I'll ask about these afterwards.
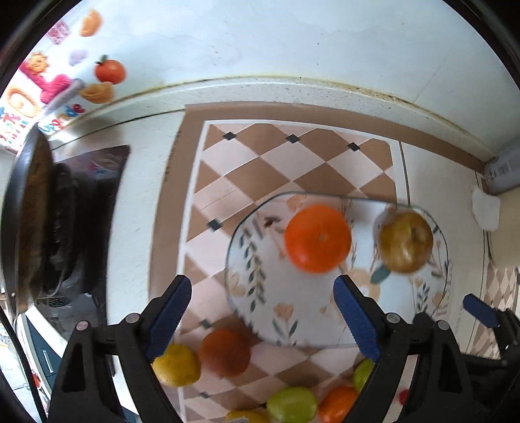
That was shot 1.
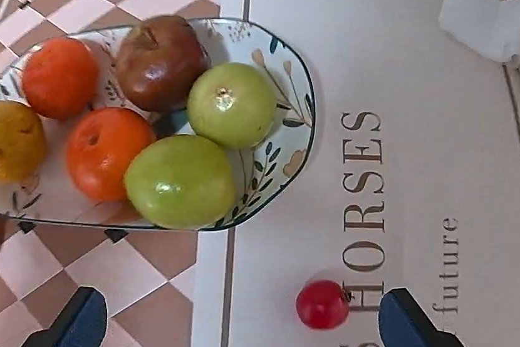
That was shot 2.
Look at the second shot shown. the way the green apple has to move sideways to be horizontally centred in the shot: right.
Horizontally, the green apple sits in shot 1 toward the right.
